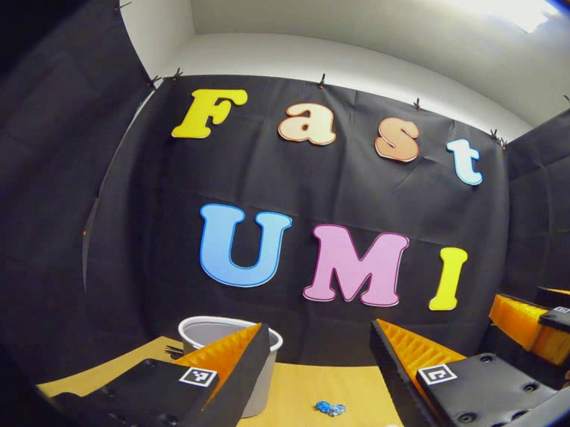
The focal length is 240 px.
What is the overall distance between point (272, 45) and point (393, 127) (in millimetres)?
1307

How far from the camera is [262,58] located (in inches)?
54.37

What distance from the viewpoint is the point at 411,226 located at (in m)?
0.826

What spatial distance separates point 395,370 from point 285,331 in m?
0.808

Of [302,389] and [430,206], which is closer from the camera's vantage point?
[302,389]

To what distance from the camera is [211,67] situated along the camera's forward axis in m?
1.358

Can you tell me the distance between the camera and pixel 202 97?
989mm

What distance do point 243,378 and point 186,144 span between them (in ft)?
3.394

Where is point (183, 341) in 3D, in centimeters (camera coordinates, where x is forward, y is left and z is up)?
(38.2, 21.2, -28.3)

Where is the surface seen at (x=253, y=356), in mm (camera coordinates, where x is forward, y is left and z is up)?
(107, 20, -87)

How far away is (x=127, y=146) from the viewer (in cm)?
94.9

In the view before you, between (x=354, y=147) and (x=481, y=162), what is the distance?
697 mm

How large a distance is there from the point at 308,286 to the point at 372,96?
3.246ft

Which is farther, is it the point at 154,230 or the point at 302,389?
the point at 154,230

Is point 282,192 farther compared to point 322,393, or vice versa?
point 282,192

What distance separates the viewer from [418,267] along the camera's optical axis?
2.601 ft

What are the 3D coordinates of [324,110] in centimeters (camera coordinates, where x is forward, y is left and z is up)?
(93.8, -15.6, 50.9)

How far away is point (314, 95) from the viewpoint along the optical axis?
0.957m

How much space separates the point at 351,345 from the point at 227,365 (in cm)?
86.0

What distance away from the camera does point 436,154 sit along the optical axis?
2.902 ft

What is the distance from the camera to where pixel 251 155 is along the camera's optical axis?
35.80 inches
